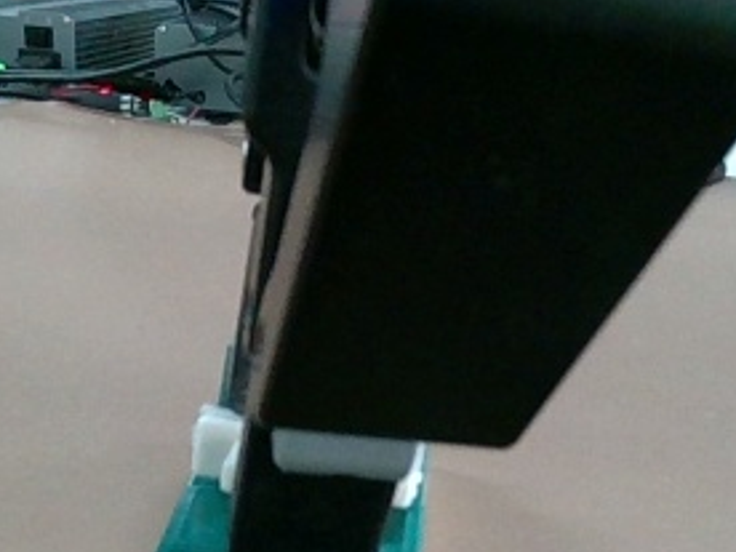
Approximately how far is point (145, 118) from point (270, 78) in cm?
55.8

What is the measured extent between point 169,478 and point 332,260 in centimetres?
15.9

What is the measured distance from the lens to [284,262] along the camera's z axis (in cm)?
10.6

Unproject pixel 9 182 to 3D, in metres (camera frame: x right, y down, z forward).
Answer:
(-0.173, -0.045, 0.501)

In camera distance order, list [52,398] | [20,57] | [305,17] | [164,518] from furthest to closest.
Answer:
[20,57]
[52,398]
[164,518]
[305,17]

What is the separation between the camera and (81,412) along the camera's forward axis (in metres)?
0.274

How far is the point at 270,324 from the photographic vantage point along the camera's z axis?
11.0cm

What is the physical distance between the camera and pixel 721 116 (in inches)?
3.50

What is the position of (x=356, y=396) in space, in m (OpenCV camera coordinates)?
(-0.001, 0.013, 0.113)

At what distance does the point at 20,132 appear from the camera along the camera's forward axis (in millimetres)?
610

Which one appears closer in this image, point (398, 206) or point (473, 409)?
point (398, 206)

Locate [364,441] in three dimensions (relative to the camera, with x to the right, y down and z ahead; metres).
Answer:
(-0.001, 0.022, 0.139)

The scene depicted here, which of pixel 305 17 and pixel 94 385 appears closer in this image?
pixel 305 17

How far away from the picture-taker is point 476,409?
0.379 feet

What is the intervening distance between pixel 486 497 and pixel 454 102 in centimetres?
17.4

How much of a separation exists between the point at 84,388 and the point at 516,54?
22.8 cm

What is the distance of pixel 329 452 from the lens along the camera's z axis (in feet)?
0.454

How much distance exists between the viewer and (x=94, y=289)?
36.5 centimetres

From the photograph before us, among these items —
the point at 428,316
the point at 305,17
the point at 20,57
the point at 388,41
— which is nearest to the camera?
the point at 388,41

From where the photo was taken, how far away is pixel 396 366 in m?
0.110

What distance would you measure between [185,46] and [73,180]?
23.2cm

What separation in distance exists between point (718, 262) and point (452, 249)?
0.385 m

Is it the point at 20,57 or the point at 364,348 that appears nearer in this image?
the point at 364,348
